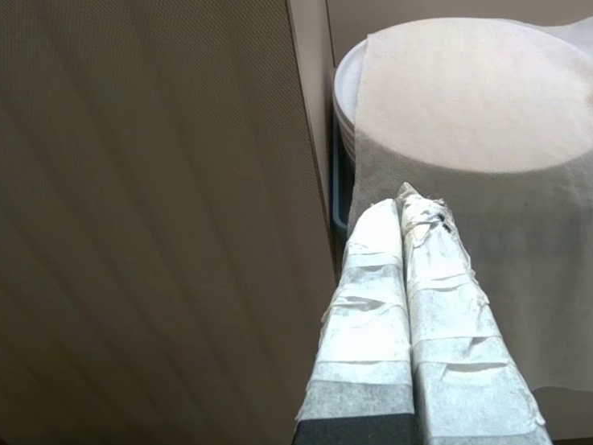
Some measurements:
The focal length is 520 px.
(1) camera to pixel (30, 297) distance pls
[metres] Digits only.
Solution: 0.430
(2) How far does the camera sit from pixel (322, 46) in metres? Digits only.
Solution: 0.417
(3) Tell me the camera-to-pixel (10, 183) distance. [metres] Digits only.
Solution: 0.348
